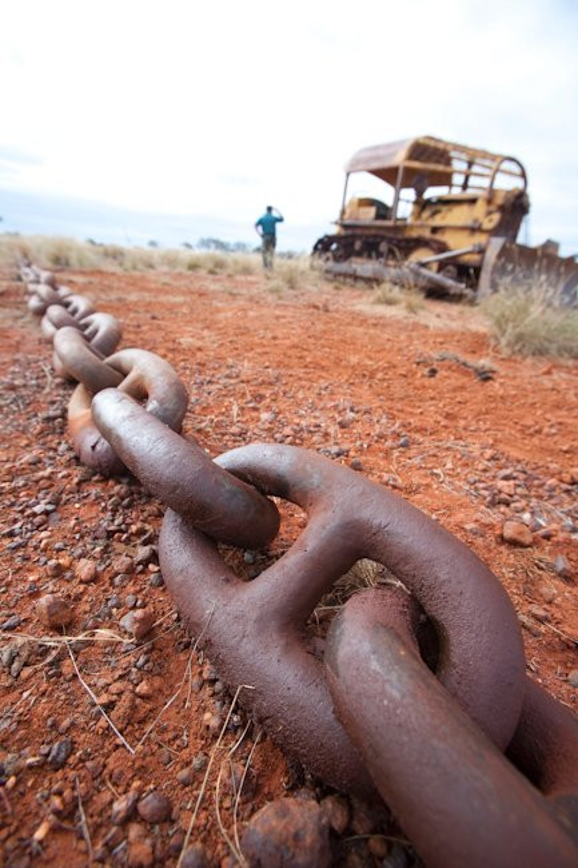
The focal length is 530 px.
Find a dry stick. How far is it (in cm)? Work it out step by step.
Position in the image: (180, 685)
Opposite edges: (139, 747), (214, 609)
Size in the image = √((214 − 139)² + (747 − 609)²) = 157 px
True size ≈ 12.8 cm
Depth = focal length × true size ÷ size in the image = 530 × 12.8 ÷ 157 = 43.2 cm
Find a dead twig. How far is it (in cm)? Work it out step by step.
Position in the image: (99, 705)
Opposite edges: (67, 642), (131, 755)
Size in the image = √((131 − 67)² + (755 − 642)²) = 130 px
True size ≈ 9.4 cm
Depth = focal length × true size ÷ size in the image = 530 × 9.4 ÷ 130 = 38.3 cm
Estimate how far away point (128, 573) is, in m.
0.508
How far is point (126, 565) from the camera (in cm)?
51.3
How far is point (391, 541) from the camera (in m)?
0.357
